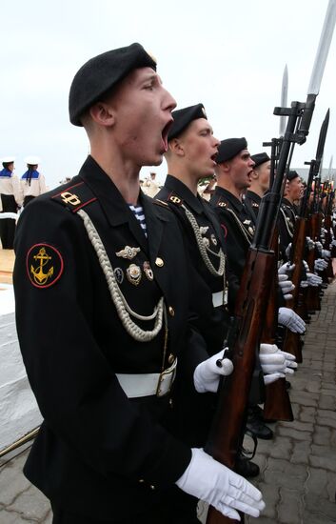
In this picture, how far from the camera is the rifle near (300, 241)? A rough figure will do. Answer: 319 centimeters
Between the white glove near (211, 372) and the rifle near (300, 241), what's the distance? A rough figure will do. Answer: 198 centimeters
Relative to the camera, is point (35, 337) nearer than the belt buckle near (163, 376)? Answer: yes
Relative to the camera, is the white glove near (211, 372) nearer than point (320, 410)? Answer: yes
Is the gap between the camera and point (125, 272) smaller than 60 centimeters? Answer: no
